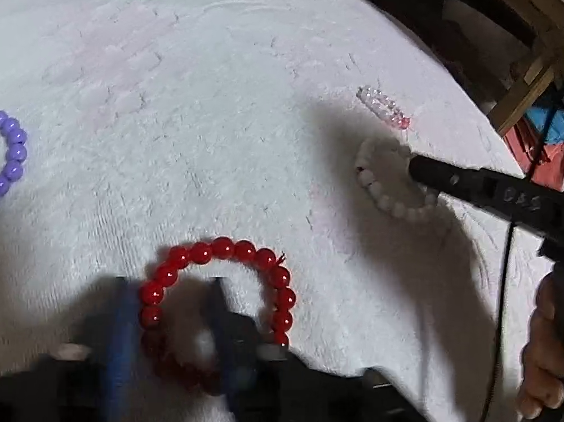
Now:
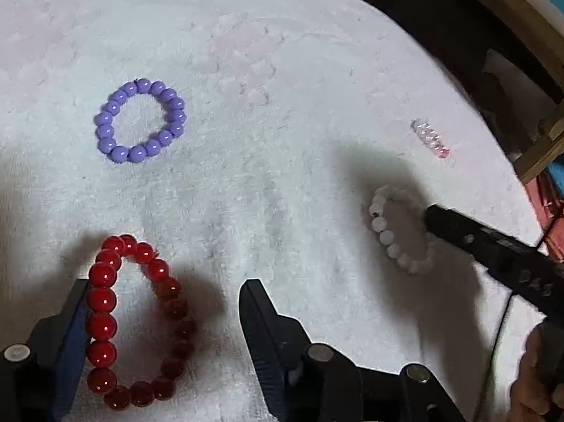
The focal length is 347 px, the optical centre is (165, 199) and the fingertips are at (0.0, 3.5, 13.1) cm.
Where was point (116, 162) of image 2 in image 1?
out of view
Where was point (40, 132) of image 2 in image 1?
out of view
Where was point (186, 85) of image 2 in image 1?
[36, 107]
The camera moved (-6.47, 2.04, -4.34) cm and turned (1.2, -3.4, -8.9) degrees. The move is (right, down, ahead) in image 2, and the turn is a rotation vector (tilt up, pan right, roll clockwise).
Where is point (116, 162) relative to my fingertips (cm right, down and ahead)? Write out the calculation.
Match in image 1: out of view, so can't triangulate
Depth ≈ 17.6 cm
Right of the camera = (x - centre x) × depth / focal length = (116 - 165) × 17.6 / 347 = -2.5 cm
Down from the camera = (y - centre y) × depth / focal length = (162 - 199) × 17.6 / 347 = -1.9 cm
Offset = (right, down, depth) - fingertips = (-2.5, -1.9, 17.6) - (0.0, 3.5, 13.1) = (-2.5, -5.4, 4.5) cm
Would the fingertips close on that exact spot? no
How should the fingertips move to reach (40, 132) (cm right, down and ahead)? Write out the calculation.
Match in image 1: out of view, so can't triangulate
Depth ≈ 17.6 cm
Right of the camera ≈ -6.7 cm
Down from the camera ≈ -3.6 cm
Offset = (right, down, depth) - fingertips = (-6.7, -3.6, 17.6) - (0.0, 3.5, 13.1) = (-6.7, -7.1, 4.5) cm
Would the fingertips close on that exact spot? no
